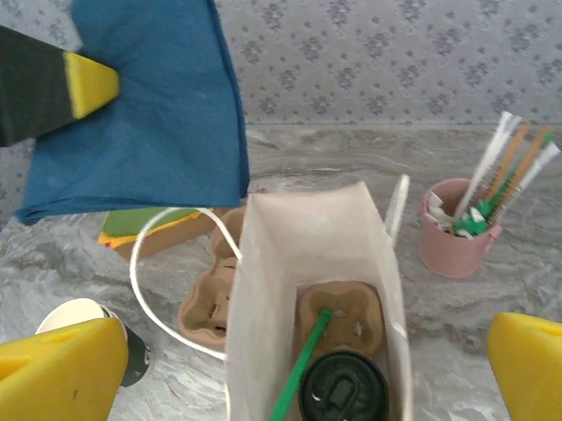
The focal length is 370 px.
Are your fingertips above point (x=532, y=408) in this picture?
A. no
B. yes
B. yes
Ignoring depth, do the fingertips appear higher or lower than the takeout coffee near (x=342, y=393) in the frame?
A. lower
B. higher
B. higher
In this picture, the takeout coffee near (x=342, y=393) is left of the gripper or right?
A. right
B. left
A. right
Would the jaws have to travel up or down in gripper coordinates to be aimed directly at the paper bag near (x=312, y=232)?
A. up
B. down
B. down
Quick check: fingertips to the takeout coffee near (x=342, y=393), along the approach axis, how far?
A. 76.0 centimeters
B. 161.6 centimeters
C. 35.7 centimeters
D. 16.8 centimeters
D. 16.8 centimeters
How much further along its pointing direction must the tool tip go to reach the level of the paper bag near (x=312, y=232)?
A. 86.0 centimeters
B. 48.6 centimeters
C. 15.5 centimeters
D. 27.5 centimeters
D. 27.5 centimeters
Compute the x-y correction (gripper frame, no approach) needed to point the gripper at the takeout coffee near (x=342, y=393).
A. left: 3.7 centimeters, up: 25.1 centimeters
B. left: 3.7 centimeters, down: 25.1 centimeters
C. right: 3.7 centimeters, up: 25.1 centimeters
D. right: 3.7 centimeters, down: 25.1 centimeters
D. right: 3.7 centimeters, down: 25.1 centimeters
